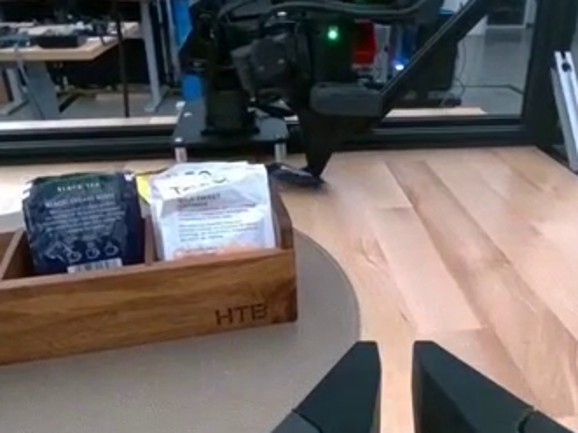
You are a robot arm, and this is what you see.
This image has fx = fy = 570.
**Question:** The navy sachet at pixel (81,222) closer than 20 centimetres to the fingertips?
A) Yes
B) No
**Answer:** B

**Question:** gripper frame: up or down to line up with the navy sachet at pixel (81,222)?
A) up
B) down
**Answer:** B

